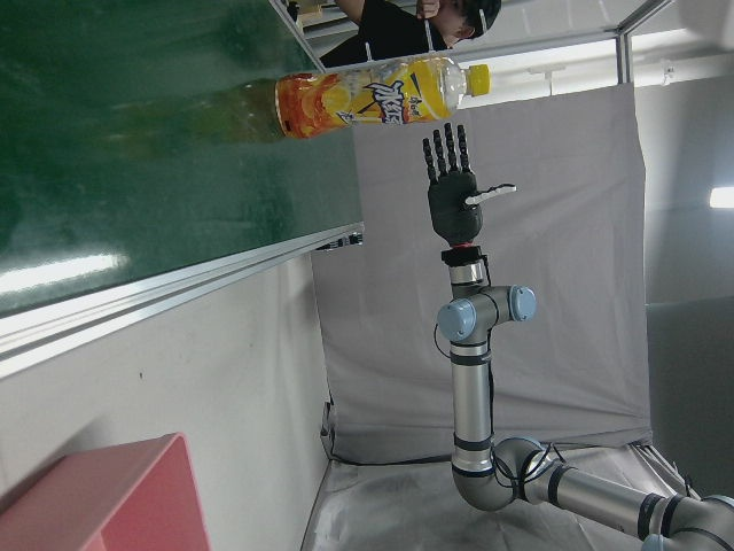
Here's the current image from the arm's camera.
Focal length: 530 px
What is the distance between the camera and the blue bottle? I don't see any blue bottle in this image.
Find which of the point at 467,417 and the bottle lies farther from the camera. The point at 467,417
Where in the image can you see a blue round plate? This image doesn't seem to have a blue round plate in it.
